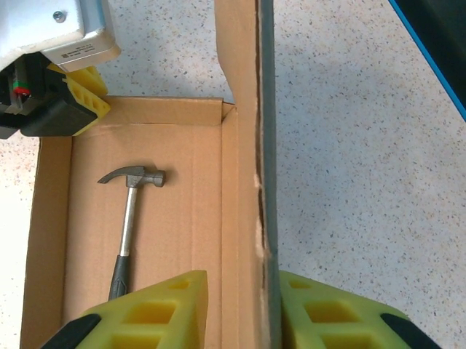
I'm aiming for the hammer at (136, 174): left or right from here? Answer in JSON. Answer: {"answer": "left"}
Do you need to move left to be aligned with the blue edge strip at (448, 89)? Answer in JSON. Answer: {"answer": false}
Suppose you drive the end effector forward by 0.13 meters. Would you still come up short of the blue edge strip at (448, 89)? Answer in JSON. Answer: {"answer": true}
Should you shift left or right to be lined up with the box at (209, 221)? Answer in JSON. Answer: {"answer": "left"}
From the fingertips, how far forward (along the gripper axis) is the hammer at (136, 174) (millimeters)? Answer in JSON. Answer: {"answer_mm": 193}
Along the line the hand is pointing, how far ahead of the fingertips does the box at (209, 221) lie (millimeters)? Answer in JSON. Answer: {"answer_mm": 182}
